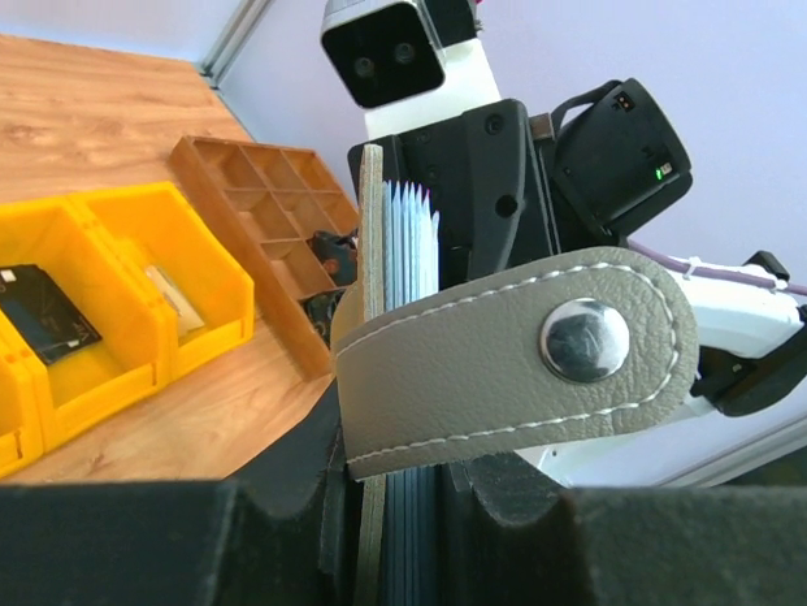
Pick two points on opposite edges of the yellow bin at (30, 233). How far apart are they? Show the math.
Physical size ≈ 18.2 cm
Edges: (1, 205), (121, 407)
Apparent size = √((121 − 1)² + (407 − 205)²) = 235 px
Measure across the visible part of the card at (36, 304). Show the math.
Physical size ≈ 9.3 cm
Edges: (6, 267), (73, 351)
Apparent size = √((73 − 6)² + (351 − 267)²) = 107 px
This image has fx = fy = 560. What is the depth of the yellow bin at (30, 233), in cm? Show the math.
Distance = focal length × physical size ÷ apparent size = 560 × 18.2 ÷ 235 = 43.4 cm
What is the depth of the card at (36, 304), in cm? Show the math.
Distance = focal length × physical size ÷ apparent size = 560 × 9.3 ÷ 107 = 48.7 cm
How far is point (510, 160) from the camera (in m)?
0.197
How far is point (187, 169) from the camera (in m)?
0.708
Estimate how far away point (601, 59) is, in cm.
74.7
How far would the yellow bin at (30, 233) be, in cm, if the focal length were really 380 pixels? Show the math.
Distance = focal length × physical size ÷ apparent size = 380 × 18.2 ÷ 235 = 29.4 cm
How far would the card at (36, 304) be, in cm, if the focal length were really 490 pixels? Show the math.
Distance = focal length × physical size ÷ apparent size = 490 × 9.3 ÷ 107 = 42.6 cm
